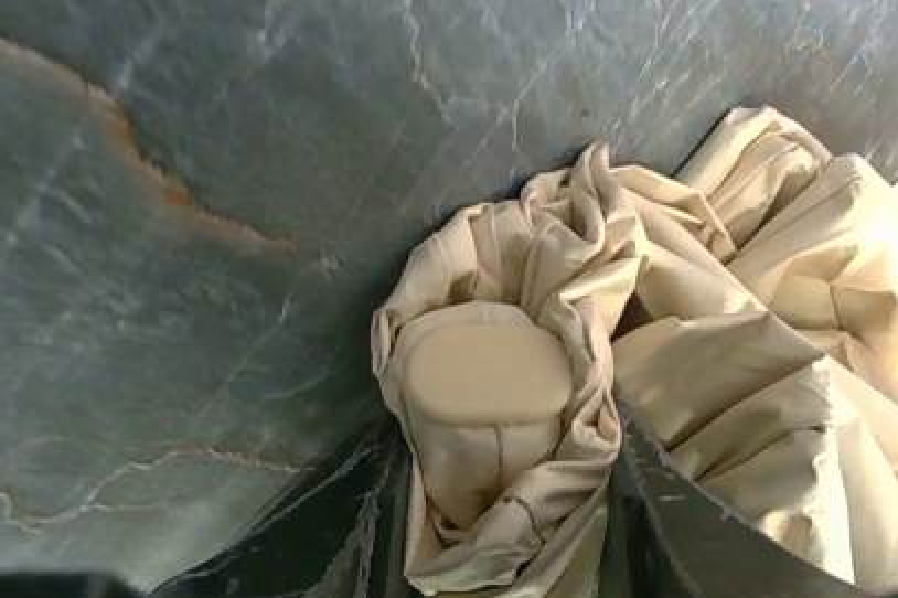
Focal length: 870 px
**Question:** Is the gripper more to the left than the fabric at (799, 367) is? Yes or no?
**Answer:** yes

